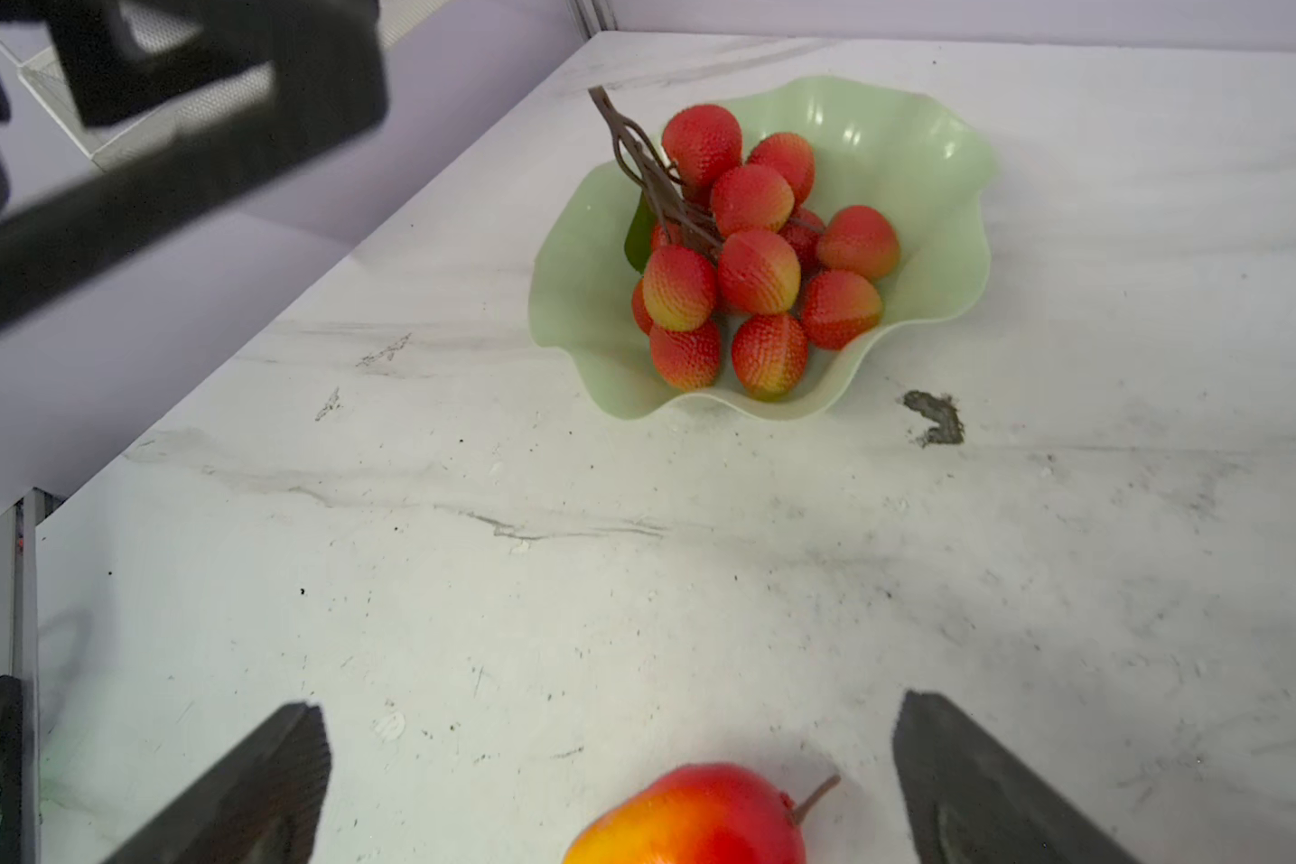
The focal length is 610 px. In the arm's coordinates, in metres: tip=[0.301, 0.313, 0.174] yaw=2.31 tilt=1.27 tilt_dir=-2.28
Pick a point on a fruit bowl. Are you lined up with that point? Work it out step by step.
Fruit bowl: at (900, 156)
Going straight down, the gripper lands at: (755, 861)
Error right in the picture ≈ 0.128 m
Error up in the picture ≈ 0.262 m
Picture right, in the arm's axes = (cos(yaw), sin(yaw)) = (cos(2.31), sin(2.31)) = (-0.674, 0.739)
Picture up, in the arm's axes = (-sin(yaw), cos(yaw)) = (-0.739, -0.674)
Move = error right * picture right + error up * picture up = 0.128 * (-0.674, 0.739) + 0.262 * (-0.739, -0.674) = (-0.280, -0.082) m
Target = tip + move = (0.301, 0.313) + (-0.280, -0.082) = (0.021, 0.231) m
Length of the move = sqrt((-0.280)^2 + (-0.082)^2) = 0.292 m
Lined up (within 0.02 m)? 0.292 >= 0.02, so no
